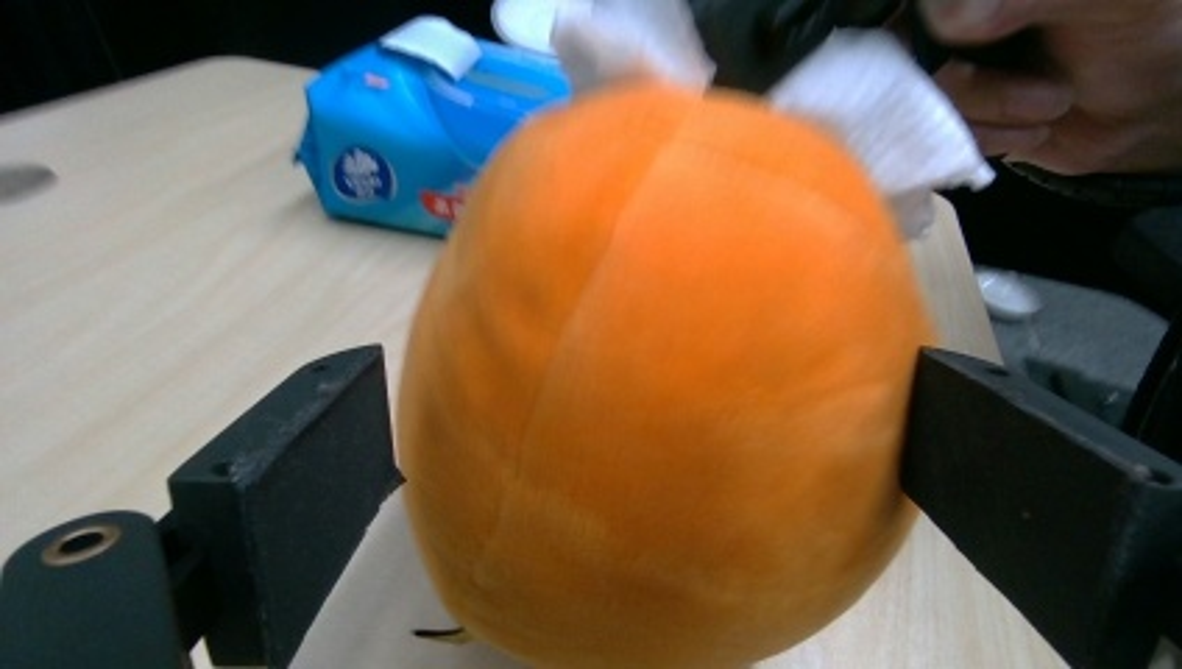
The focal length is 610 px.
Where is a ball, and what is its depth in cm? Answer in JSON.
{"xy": [664, 377], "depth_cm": 7.4}
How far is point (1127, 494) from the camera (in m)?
0.061
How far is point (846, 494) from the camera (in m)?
0.086
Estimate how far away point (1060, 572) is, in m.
0.068
